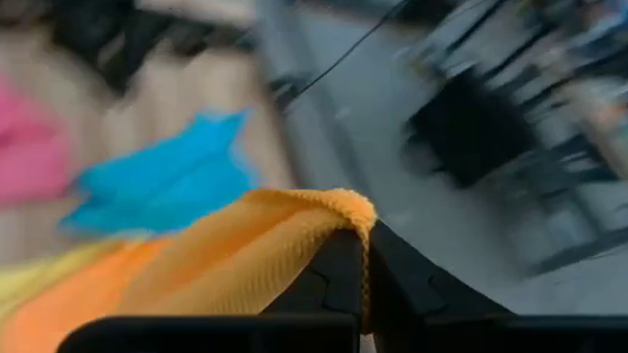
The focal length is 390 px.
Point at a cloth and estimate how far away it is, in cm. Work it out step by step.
Position in the image: (155, 188)
Opposite edges: (73, 229), (232, 151)
Size in the image = sqrt((232 - 73)**2 + (229 - 151)**2) = 177 px
True size ~ 26.0 cm
Depth = focal length * true size / size in the image = 390 * 26.0 / 177 = 57.3 cm
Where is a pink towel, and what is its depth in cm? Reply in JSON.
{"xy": [10, 140], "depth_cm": 46.5}
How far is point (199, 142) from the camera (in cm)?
62.2
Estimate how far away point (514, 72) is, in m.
2.99
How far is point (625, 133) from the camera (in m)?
2.31
